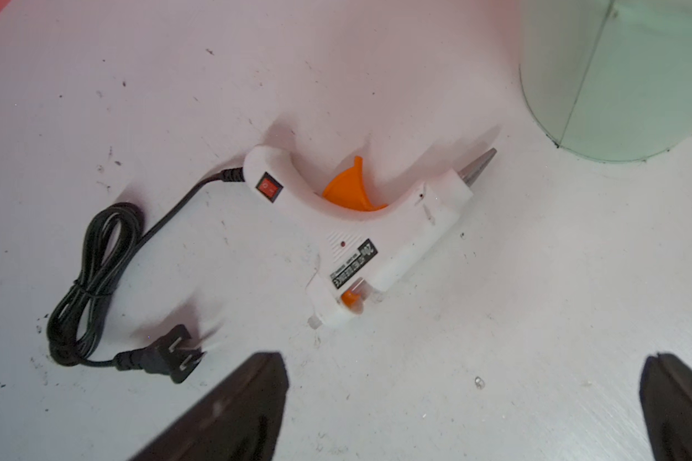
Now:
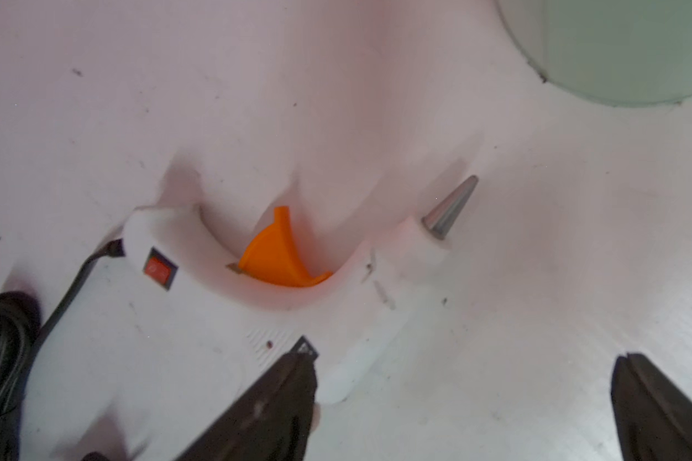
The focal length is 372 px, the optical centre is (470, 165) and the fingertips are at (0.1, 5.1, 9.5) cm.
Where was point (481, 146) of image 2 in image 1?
[498, 134]
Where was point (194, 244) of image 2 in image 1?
[292, 175]
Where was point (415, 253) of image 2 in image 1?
[453, 190]
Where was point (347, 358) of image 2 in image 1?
[398, 256]
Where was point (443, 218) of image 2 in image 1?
[470, 173]
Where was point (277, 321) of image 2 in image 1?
[350, 228]
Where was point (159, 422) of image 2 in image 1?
[230, 312]
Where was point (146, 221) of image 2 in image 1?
[263, 154]
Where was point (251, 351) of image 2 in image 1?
[328, 248]
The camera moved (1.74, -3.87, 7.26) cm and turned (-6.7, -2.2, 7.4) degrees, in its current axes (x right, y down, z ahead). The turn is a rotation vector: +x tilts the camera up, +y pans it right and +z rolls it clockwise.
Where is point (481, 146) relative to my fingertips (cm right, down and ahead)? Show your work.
Match in image 1: (498, 134)
Lens distortion: small
Corrected for the turn = (498, 134) rotated by (6.7, 2.2, -7.4) degrees = (506, 85)
Shift in y = 85 − 146 = -61 px
Pixels from centre = 85 − 165 = -80 px
Depth = (focal length × move down − pixels from centre × move ahead) ÷ shift = (372 × (-3.87) − (-80) × 7.26) ÷ (-61) = (-1439.64 − (-580.8)) ÷ (-61) = -858.84 ÷ (-61) = 14.1 cm
Right of the camera = (x − centre x) × depth ÷ focal length = (481 − 470) × 14.1 ÷ 372 = 0.4 cm
Down from the camera = (y − centre y) × depth ÷ focal length = (146 − 165) × 14.1 ÷ 372 = -0.7 cm
Offset = (right, down, depth) − fingertips = (0.4, -0.7, 14.1) − (0.1, 5.1, 9.5) = (0.3, -5.8, 4.6) cm
Between the fingers? no
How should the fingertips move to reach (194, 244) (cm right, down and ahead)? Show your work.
Match in image 1: (292, 175)
Lens distortion: small
Corrected for the turn = (292, 175) rotated by (6.7, 2.2, -7.4) degrees = (309, 153)
Shift in x = 309 − 194 = 115 px
Pixels from centre = 309 − 470 = -161 px
Depth = (focal length × move right − pixels from centre × move ahead) ÷ shift = (372 × 1.74 − (-161) × 7.26) ÷ 115 = (647.28 − (-1168.86)) ÷ 115 = 1816.14 ÷ 115 = 15.8 cm
Right of the camera ≈ -11.7 cm
Down from the camera ≈ 3.1 cm
Offset = (right, down, depth) − fingertips = (-11.7, 3.1, 15.8) − (0.1, 5.1, 9.5) = (-11.8, -2.0, 6.3) cm
Between the fingers? no
